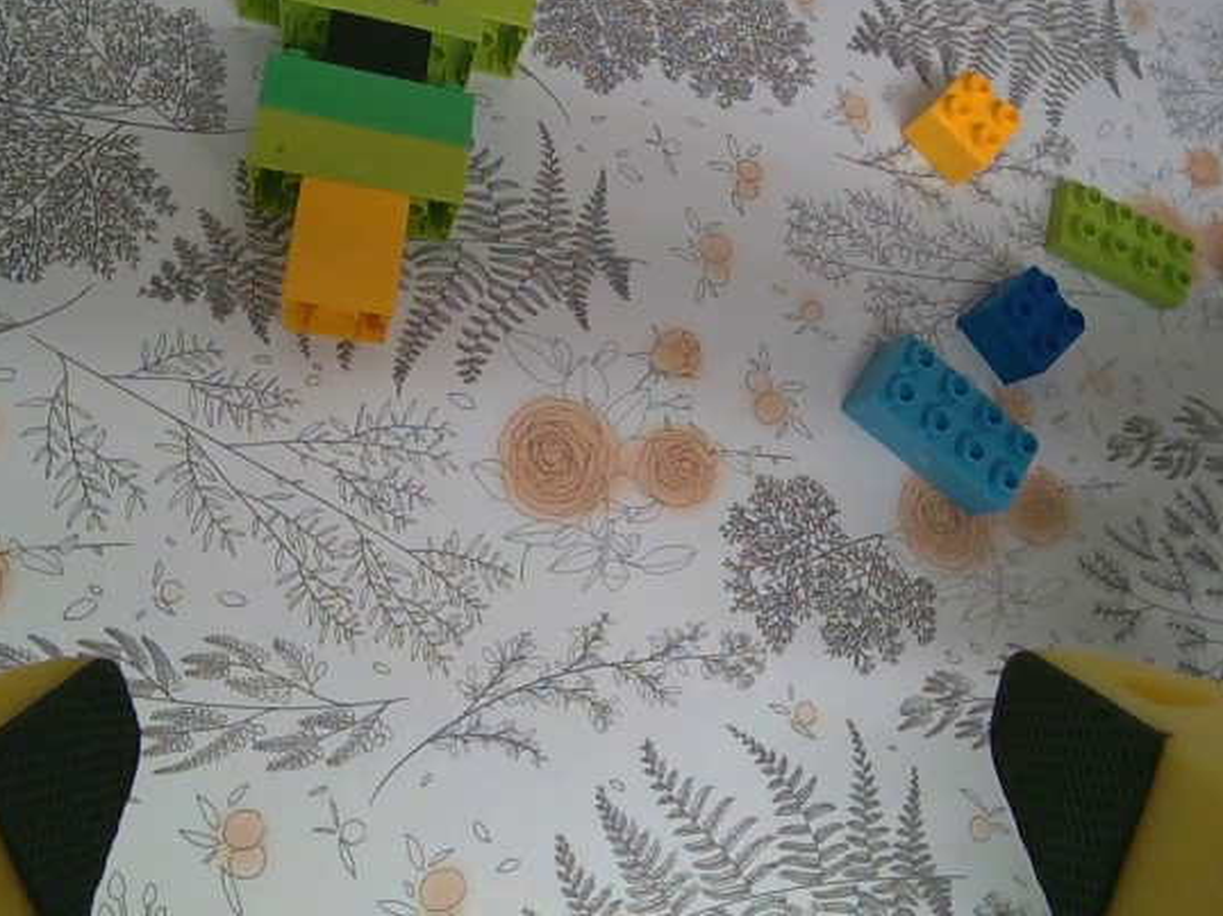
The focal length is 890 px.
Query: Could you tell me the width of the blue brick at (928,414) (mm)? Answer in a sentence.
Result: I'd put it at 36 mm.
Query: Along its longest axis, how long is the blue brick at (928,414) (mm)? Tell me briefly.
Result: About 67 mm.
